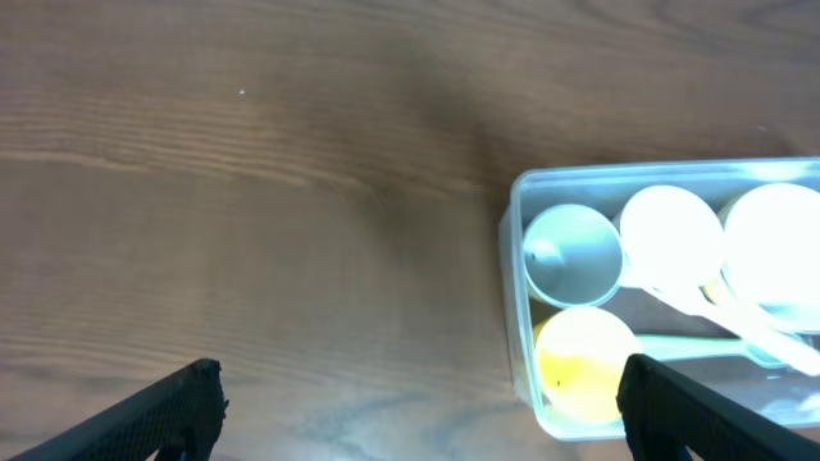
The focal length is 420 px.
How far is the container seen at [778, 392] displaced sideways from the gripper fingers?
0.327 m right
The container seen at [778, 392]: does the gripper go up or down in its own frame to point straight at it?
down
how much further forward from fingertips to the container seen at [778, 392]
0.198 m
